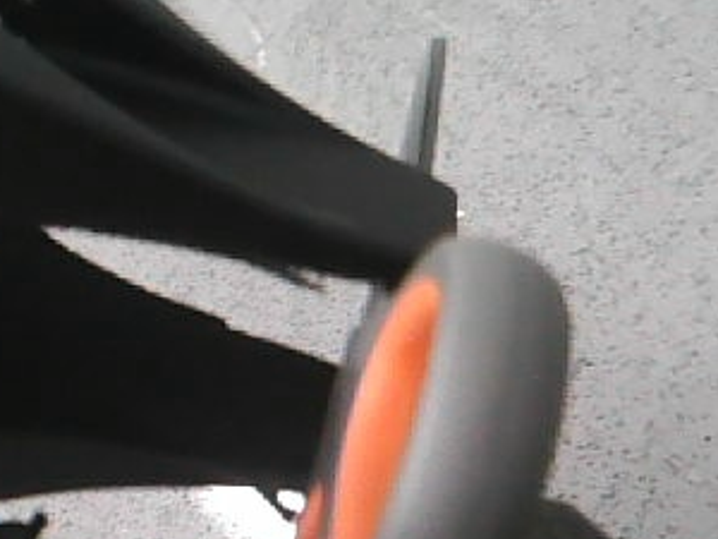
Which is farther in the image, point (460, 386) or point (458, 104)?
point (458, 104)

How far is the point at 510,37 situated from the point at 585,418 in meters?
0.237

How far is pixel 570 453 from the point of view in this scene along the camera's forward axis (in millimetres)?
410

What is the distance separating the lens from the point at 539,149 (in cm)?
51.9

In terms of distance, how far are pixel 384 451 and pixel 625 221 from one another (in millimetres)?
374

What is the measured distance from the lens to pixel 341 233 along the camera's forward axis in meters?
0.142

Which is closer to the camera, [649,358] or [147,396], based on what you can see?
[147,396]

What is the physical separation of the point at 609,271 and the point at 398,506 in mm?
369

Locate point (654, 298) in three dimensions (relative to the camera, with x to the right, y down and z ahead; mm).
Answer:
(105, 10, 428)

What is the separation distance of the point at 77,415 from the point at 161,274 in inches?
20.68

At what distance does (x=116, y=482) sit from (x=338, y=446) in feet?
0.137

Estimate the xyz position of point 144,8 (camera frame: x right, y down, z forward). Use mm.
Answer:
(-28, -35, 154)

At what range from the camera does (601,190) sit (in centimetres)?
47.8

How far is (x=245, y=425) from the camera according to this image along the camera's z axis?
0.165 meters

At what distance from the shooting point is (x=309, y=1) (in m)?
0.763

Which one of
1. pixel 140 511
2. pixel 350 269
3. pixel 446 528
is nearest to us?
pixel 446 528

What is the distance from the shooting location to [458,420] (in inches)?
3.52

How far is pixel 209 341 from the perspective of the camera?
176mm

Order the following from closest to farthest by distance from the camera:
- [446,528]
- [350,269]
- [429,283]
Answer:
[446,528]
[429,283]
[350,269]

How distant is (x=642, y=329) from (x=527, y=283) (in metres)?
0.333

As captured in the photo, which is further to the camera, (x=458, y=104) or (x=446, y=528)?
(x=458, y=104)

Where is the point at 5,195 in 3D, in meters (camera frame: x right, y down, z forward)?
(-0.041, -0.009, 0.134)

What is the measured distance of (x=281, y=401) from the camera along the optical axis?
0.170 m
